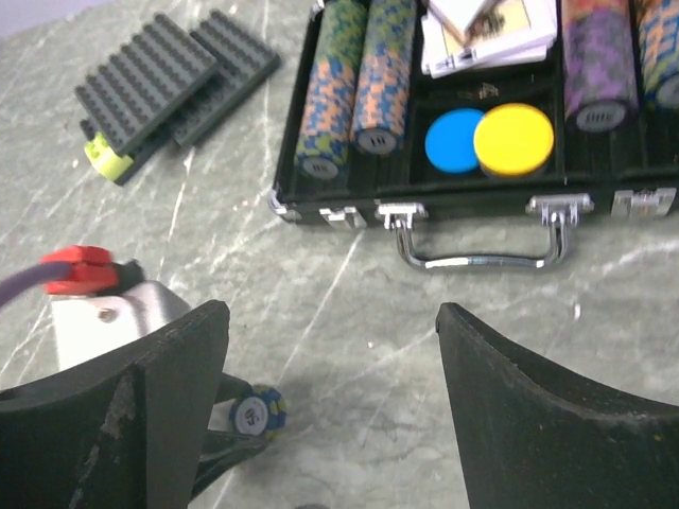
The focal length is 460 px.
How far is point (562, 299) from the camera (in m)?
0.276
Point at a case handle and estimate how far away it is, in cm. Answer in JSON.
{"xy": [560, 209], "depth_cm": 26.1}
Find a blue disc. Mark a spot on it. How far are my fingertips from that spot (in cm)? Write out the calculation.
Where the fingertips would meet: pixel (331, 310), depth ~ 14.9 cm
Blue disc: pixel (451, 132), depth ~ 33.2 cm
Forward = object depth - fingertip depth = 33.2 - 14.9 = 18.3 cm
Right of the fingertips ~ 8.0 cm
Down from the fingertips ~ -10.5 cm
Total distance = sqrt(forward**2 + right**2 + down**2) = sqrt(18.3**2 + 8.0**2 + (-10.5)**2) = 22.6 cm
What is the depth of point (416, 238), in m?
0.327
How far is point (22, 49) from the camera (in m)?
0.699
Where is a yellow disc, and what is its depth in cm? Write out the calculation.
Pixel: (514, 132)
Opposite edges: (474, 139), (553, 139)
Size in pixels = 553 - 474 = 79 px
Physical size ~ 4.9 cm
Depth = focal length * physical size / size in pixels = 460 * 4.9 / 79 = 28.5 cm
